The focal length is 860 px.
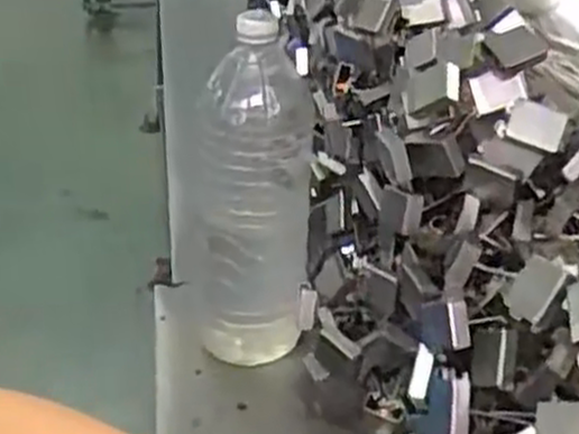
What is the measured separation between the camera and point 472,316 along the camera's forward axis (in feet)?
1.689

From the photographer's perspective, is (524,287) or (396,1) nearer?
(524,287)

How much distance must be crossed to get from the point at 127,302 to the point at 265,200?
1.401 meters

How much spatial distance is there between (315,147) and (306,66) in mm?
140

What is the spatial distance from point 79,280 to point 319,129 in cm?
146.7

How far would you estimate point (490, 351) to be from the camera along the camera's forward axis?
491 millimetres

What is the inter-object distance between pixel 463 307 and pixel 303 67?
401mm

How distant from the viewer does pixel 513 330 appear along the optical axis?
0.483 meters

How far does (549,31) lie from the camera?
74.1 cm

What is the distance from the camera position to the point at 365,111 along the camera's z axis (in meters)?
0.630

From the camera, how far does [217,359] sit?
0.788 meters

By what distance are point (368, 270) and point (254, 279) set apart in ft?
0.543

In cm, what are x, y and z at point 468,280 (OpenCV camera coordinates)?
(10.3, 3.6, 49.8)

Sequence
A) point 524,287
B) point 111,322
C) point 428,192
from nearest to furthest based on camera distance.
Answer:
point 524,287, point 428,192, point 111,322

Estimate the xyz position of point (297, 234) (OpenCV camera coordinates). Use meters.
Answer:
(0.007, 0.014, 0.708)

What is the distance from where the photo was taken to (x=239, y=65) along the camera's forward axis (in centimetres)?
66.0

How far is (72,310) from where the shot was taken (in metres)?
2.070

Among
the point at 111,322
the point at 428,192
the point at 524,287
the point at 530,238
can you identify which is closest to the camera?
the point at 524,287

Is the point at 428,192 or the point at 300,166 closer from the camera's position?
the point at 428,192

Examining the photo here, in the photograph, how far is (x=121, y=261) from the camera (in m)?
2.097

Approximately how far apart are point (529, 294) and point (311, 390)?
38.1 cm

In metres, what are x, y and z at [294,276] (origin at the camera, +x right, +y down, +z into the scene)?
(0.004, 0.049, 0.732)

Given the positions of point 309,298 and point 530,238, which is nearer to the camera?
point 530,238
